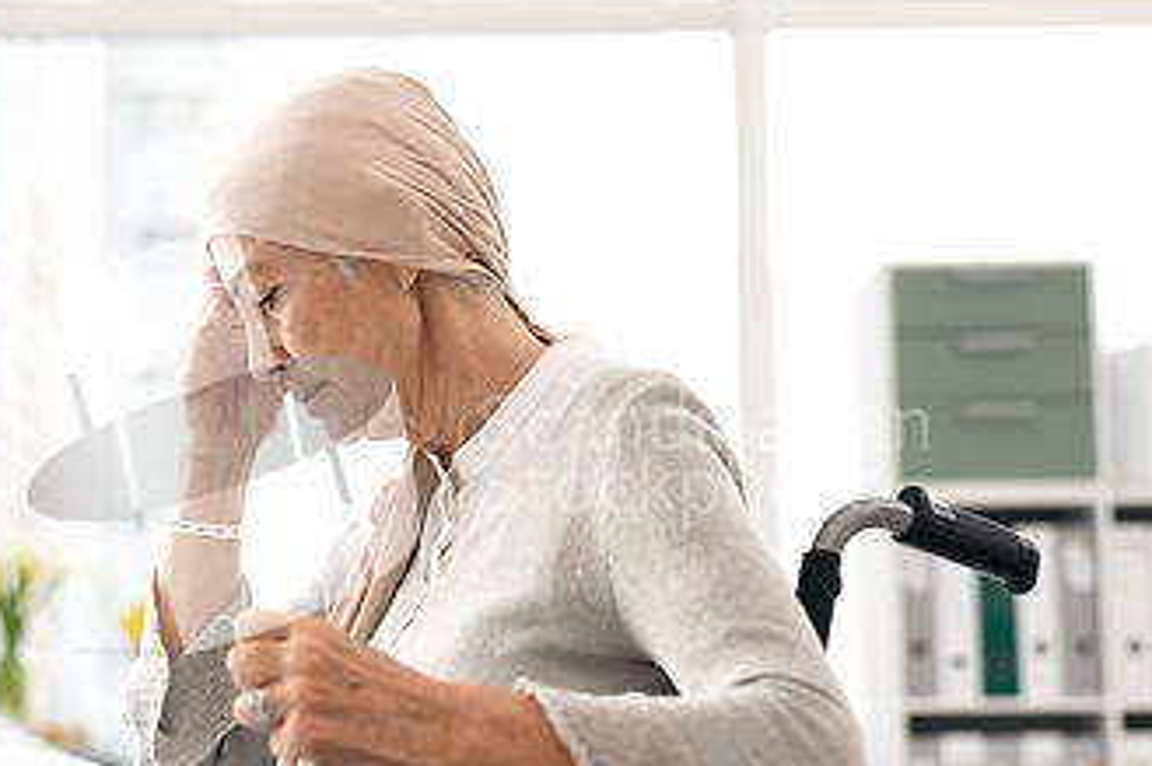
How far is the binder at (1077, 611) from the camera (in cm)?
358.4
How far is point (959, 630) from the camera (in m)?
3.580
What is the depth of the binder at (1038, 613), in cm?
357.8
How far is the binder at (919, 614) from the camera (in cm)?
358.4
